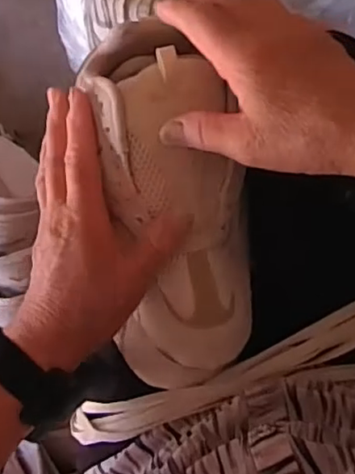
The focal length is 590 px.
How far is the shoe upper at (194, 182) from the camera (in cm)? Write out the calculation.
Opposite edges: (142, 18), (196, 384)
Real span ≈ 24.1 cm
Span in pixels = √((196 - 142)² + (384 - 18)²) = 370 px
Depth = focal length × real span / span in pixels = 590 × 24.1 / 370 = 38.4 cm
